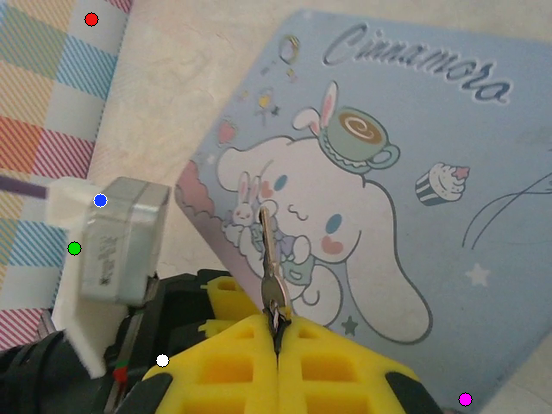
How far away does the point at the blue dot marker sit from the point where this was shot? ~12.1 centimeters
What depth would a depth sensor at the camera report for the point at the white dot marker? ~13.9 centimeters
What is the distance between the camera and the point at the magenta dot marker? ~10.1 centimeters
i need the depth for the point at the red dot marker ~62.3 centimeters
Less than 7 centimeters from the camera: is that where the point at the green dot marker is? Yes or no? no
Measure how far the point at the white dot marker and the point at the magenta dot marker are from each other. ~11.1 centimeters
